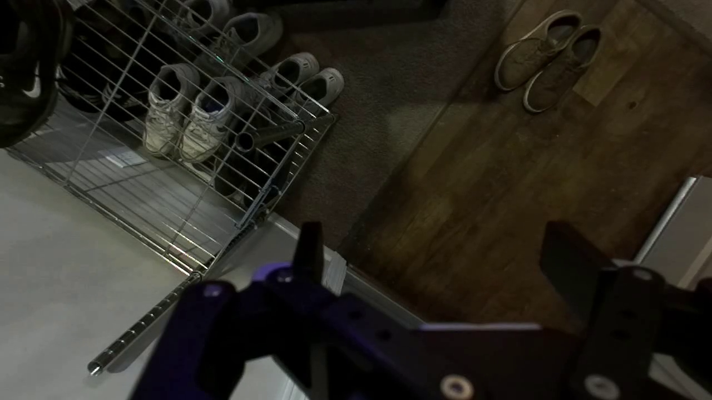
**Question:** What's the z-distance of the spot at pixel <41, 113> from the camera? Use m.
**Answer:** 0.81

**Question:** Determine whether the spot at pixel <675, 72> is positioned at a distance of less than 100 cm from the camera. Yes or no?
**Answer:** no

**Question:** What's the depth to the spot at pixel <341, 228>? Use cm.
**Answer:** 157

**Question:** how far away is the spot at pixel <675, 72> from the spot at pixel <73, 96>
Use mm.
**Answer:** 1896

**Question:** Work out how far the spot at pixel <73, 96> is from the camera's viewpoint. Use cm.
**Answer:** 116

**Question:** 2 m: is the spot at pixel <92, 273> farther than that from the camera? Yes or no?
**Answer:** no

